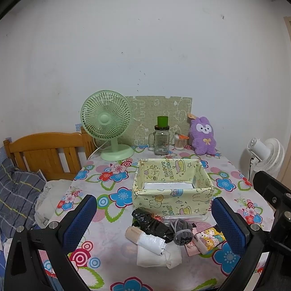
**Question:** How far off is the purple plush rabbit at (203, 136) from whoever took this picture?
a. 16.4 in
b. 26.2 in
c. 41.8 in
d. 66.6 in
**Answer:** b. 26.2 in

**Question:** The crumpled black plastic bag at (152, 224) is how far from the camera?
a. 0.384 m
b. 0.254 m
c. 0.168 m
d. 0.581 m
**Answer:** b. 0.254 m

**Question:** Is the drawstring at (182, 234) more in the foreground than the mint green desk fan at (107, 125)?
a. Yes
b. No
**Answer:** a. Yes

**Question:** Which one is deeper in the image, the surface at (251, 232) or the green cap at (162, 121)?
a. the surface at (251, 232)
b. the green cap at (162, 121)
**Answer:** b. the green cap at (162, 121)

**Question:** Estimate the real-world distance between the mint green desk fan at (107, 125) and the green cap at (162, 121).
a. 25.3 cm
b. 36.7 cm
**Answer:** a. 25.3 cm

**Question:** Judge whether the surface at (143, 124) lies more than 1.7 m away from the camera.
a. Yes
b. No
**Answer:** b. No

